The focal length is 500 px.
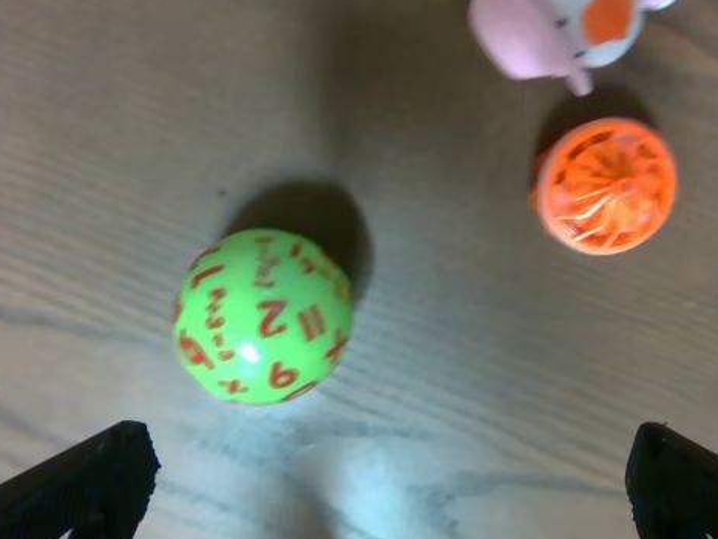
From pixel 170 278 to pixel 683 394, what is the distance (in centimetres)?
24.5

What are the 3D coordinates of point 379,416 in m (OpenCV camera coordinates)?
(0.010, 0.070, 0.239)

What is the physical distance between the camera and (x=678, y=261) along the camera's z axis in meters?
0.216

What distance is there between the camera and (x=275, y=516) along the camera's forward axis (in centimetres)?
25.4

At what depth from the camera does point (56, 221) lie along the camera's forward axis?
224 mm

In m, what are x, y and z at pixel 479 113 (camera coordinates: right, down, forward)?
(0.050, -0.065, 0.206)

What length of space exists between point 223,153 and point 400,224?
0.266 feet

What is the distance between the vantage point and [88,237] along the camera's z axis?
0.225 m

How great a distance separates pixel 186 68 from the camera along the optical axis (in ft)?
0.680

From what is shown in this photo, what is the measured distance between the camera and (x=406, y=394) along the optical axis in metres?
0.236

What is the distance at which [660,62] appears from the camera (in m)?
0.198

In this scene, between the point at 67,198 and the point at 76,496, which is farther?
the point at 67,198

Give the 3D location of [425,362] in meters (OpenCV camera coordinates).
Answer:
(0.031, 0.043, 0.232)

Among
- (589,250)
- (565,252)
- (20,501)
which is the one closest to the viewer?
(20,501)

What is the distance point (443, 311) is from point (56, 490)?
0.571ft

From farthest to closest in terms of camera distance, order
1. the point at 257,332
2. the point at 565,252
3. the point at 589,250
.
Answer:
the point at 565,252, the point at 589,250, the point at 257,332

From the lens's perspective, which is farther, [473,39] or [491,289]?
[491,289]

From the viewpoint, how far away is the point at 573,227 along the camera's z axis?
7.48 inches

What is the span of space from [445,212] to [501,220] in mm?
24

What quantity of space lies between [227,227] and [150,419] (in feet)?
0.337

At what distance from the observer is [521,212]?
214mm
